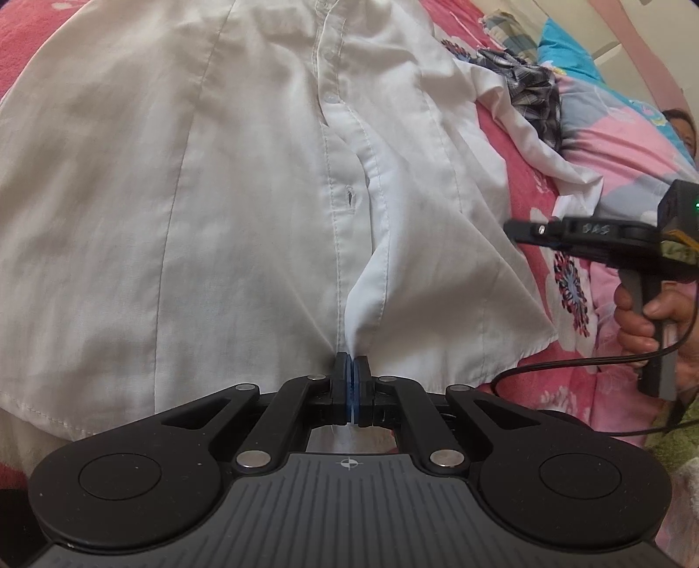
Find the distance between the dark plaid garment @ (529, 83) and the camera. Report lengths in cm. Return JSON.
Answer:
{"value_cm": 37.9}
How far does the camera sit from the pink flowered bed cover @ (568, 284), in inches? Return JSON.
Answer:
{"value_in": 14.0}
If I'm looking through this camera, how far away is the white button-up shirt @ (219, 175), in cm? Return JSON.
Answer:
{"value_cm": 13.8}
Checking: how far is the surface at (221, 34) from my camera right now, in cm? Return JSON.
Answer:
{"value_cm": 15.5}
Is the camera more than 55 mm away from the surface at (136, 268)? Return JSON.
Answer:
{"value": true}
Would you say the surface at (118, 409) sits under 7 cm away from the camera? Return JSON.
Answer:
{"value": false}
